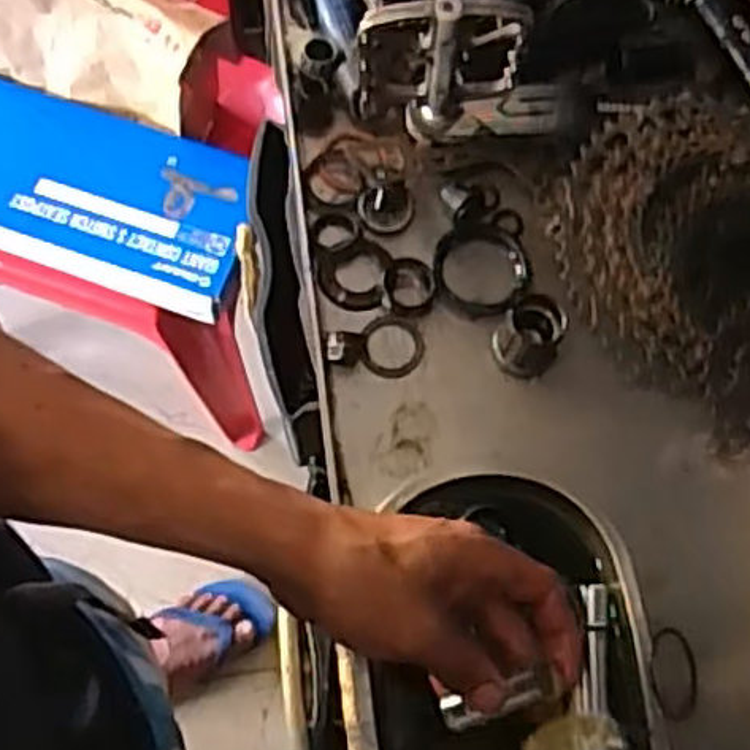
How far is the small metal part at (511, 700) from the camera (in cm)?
48.5
